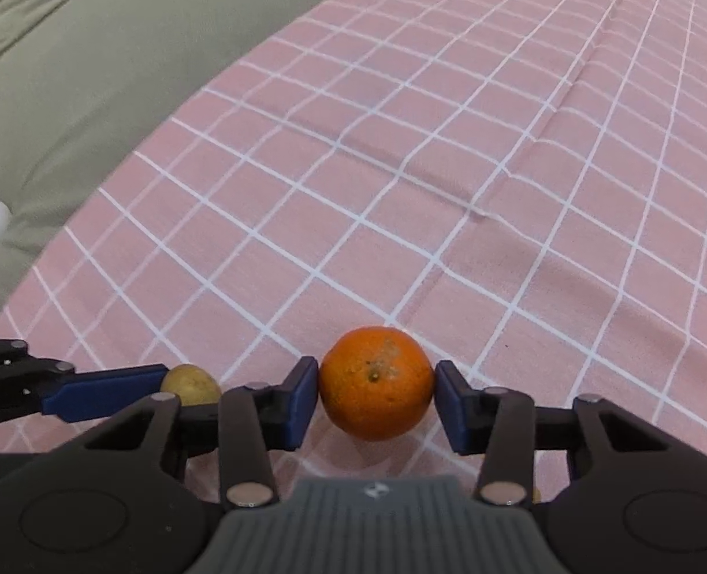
<question>What's farther from the viewpoint: the surface at (628, 180) or the surface at (155, 447)?</question>
<answer>The surface at (628, 180).</answer>
<question>What's farther from the viewpoint: the orange at (377, 384) or the surface at (211, 270)?</question>
<answer>The surface at (211, 270).</answer>
<question>What's farther from the viewpoint: the surface at (64, 244) or the surface at (388, 276)?</question>
<answer>The surface at (64, 244).</answer>
<question>What's the distance from my viewpoint to the surface at (277, 321)? Give it in cm.</question>
<answer>About 21.0cm.</answer>
